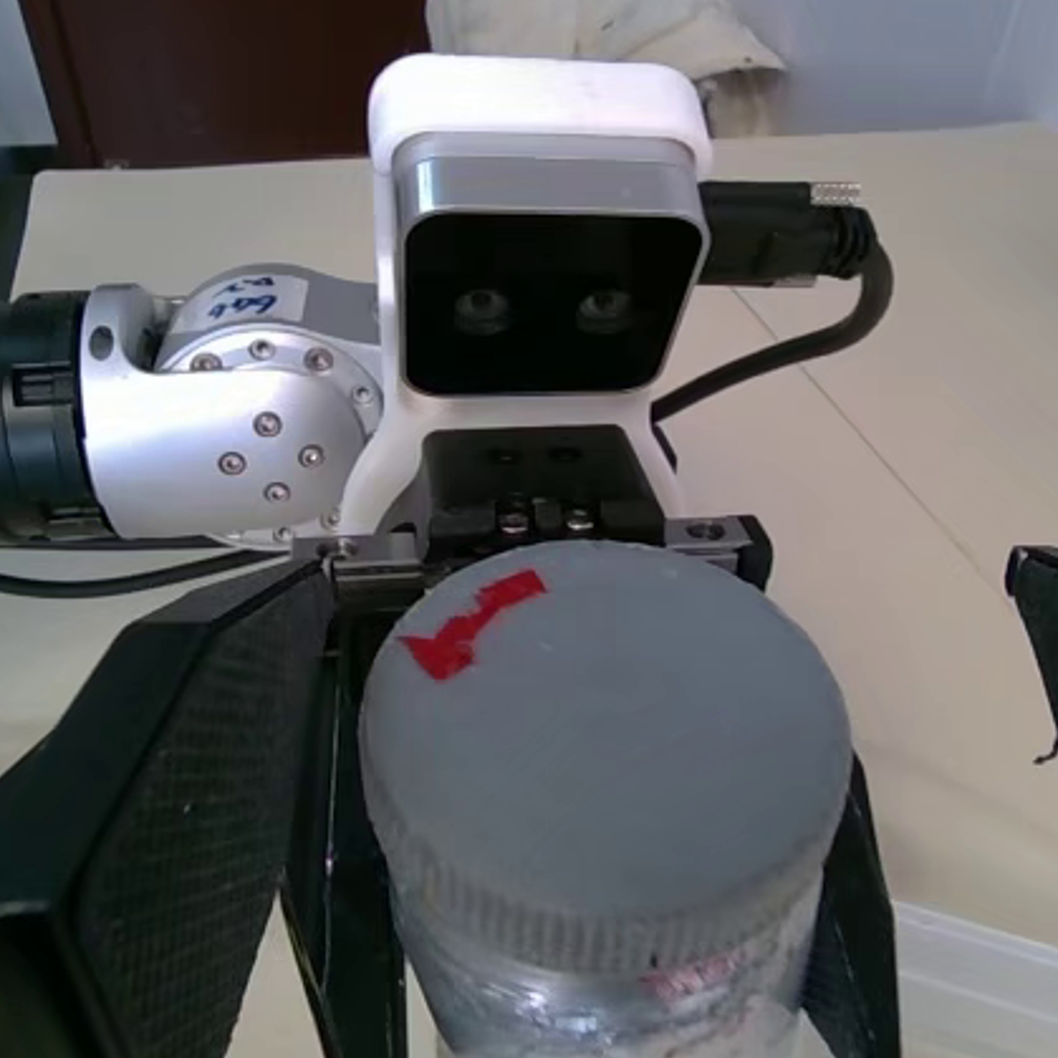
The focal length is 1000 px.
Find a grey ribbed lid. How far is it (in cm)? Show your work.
Location: (612, 799)
Endpoints: (362, 757), (849, 757)
Span in pixels = 849 - 362 = 487 px
True span: about 4.2 cm
Distance = focal length * true span / span in pixels = 1000 * 4.2 / 487 = 8.6 cm
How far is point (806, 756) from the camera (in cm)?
8.5
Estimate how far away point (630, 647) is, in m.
0.091
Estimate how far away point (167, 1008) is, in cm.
6.5
